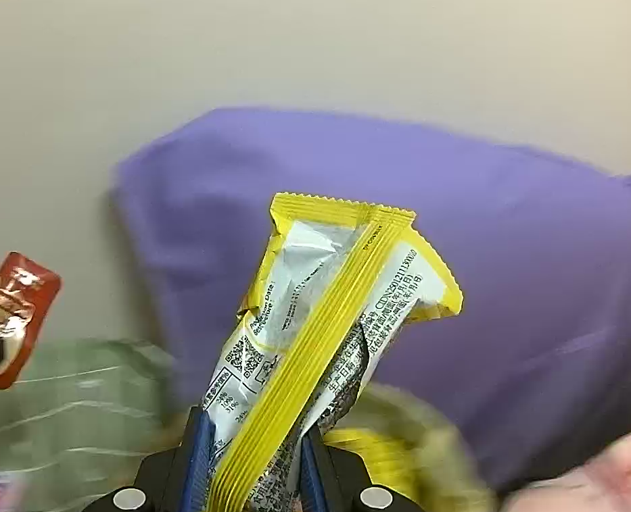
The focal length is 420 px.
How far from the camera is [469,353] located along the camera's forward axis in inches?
18.41

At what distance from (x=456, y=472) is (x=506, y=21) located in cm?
61.5

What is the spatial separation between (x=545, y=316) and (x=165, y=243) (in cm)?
50.3

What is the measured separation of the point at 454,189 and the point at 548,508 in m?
0.513

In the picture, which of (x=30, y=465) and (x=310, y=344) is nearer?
(x=310, y=344)

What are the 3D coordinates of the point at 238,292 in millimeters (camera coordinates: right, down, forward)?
(-71, 34, 382)

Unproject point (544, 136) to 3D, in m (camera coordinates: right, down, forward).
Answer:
(0.405, -0.218, 0.634)

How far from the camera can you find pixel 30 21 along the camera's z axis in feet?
0.972

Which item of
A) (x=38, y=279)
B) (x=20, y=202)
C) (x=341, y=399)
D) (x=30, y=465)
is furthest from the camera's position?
(x=20, y=202)

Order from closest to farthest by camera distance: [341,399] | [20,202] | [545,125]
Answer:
[341,399] → [20,202] → [545,125]

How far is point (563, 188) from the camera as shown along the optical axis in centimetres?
56.9

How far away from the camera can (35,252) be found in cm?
37.8

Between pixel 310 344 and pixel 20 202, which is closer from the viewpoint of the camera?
pixel 310 344

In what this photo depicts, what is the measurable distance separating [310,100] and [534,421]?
536mm

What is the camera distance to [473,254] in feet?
1.451

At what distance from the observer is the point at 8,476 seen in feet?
0.965

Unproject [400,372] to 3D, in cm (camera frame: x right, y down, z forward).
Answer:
(9.2, 12.0, 42.5)

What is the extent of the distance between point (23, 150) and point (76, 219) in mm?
96

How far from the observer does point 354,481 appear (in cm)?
8.3

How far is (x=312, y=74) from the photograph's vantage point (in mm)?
441

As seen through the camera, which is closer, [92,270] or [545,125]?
[92,270]

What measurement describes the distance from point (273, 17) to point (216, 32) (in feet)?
0.215

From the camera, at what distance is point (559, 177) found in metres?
0.584
